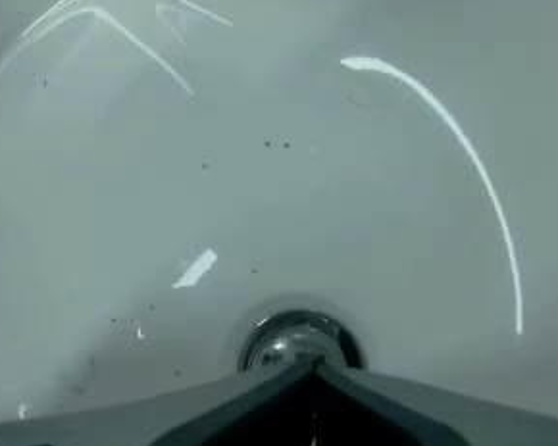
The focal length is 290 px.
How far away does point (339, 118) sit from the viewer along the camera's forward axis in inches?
6.24

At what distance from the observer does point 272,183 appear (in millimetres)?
169

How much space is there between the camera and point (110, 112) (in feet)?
0.71

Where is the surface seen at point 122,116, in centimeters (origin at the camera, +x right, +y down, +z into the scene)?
(-12.6, -8.4, 21.3)

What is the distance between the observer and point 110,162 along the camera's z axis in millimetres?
208

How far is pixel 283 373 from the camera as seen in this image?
0.10m

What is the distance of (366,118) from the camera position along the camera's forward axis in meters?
0.15

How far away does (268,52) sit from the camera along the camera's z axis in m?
0.18

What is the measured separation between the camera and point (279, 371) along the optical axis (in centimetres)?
9.7

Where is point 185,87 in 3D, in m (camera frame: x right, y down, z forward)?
(-0.069, -0.098, 0.198)
